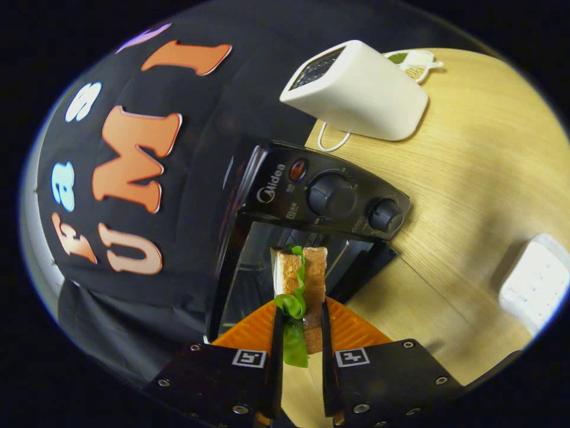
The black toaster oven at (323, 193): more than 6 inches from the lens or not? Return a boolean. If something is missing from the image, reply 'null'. False
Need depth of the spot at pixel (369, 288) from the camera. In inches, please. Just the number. 9.0
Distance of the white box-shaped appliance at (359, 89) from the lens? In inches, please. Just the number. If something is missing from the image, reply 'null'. 6.0
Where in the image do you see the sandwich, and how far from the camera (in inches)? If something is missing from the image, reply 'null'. (300, 285), 5.0 inches
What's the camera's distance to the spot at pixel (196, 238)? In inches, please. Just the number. 25.4
